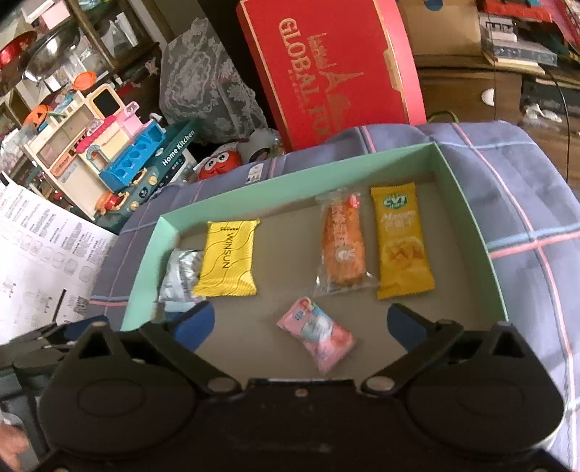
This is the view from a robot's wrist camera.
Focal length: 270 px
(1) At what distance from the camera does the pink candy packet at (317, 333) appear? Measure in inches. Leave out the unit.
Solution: 8.7
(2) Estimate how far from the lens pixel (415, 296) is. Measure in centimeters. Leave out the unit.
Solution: 22.0
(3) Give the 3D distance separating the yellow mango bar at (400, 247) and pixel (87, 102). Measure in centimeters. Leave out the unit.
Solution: 107.0
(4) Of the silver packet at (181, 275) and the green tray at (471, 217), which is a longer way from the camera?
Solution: silver packet
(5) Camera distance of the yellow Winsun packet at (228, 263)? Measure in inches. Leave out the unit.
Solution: 11.6
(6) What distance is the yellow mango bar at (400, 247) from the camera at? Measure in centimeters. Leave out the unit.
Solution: 24.1
